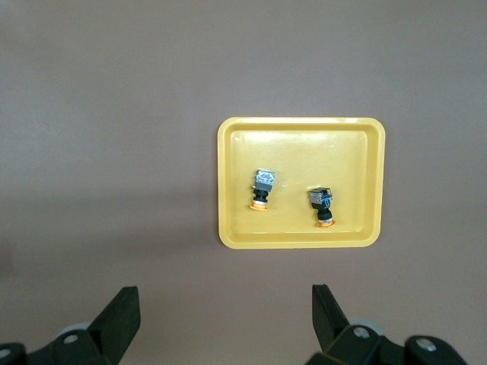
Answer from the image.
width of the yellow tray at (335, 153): 328 mm
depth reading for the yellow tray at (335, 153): 609 mm
